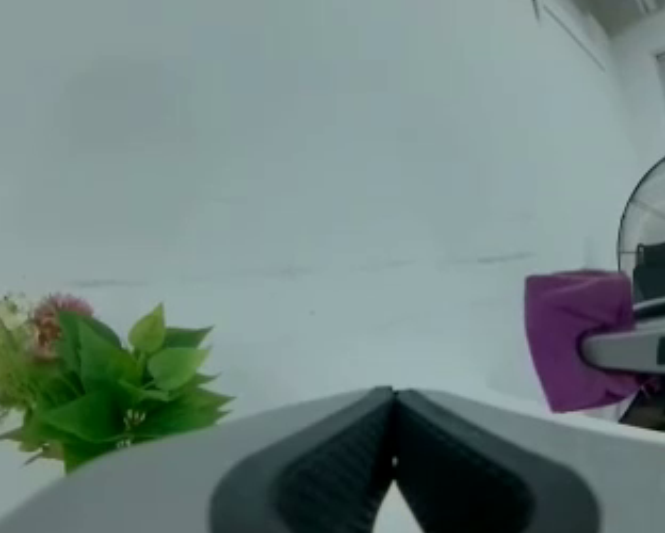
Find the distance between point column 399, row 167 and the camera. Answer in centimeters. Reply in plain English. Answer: Point column 399, row 167 sits 57.9 cm from the camera.
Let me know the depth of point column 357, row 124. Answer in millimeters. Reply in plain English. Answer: The camera sees point column 357, row 124 at a depth of 539 mm.
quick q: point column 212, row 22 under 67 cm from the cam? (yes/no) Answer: Yes
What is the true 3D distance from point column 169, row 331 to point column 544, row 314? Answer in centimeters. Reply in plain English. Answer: Taking depth into account, point column 169, row 331 and point column 544, row 314 are 33.5 cm apart.
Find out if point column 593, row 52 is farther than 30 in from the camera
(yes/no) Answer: Yes
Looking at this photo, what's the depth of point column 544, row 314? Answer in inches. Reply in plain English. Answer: The range from the camera to point column 544, row 314 is 7.5 in.
